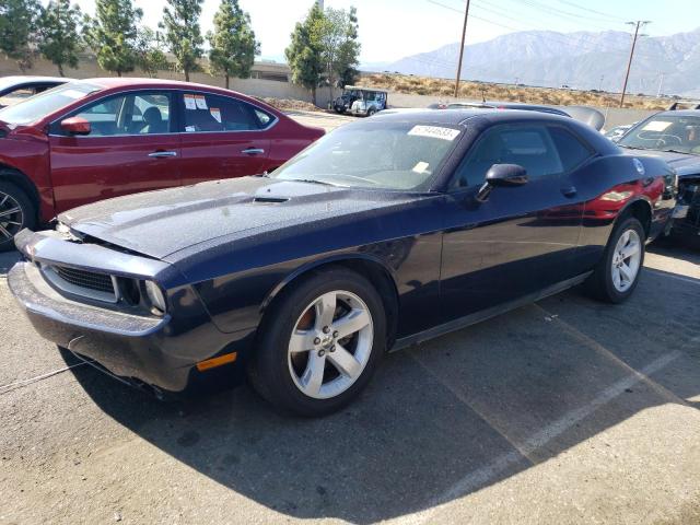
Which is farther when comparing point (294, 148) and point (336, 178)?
point (294, 148)

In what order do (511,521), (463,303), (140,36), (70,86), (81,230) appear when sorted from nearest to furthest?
1. (511,521)
2. (81,230)
3. (463,303)
4. (70,86)
5. (140,36)

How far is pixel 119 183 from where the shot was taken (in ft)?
16.9

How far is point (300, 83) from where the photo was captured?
54219 mm

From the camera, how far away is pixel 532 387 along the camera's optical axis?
312 centimetres

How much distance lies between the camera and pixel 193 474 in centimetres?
228

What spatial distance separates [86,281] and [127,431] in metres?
0.73

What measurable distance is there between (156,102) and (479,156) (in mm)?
3595

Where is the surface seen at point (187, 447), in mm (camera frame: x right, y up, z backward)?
(-744, -849, -2443)

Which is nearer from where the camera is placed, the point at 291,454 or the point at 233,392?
the point at 291,454

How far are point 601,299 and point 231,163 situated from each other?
392 centimetres

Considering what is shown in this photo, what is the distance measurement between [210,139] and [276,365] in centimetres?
388

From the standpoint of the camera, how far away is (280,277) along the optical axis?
7.84 ft

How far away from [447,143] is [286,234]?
1360 millimetres

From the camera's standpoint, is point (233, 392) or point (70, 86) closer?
point (233, 392)

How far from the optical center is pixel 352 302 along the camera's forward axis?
270 centimetres

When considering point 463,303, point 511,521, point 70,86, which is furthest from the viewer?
point 70,86

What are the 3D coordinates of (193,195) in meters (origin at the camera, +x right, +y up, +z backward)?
(-0.96, 0.41, -3.25)

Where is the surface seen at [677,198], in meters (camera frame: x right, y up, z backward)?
(3.67, 0.72, -5.98)

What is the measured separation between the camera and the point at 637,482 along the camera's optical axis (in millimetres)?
2363

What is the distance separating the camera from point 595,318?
13.8ft

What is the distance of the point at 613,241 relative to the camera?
4.32m

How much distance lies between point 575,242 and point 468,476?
223 cm
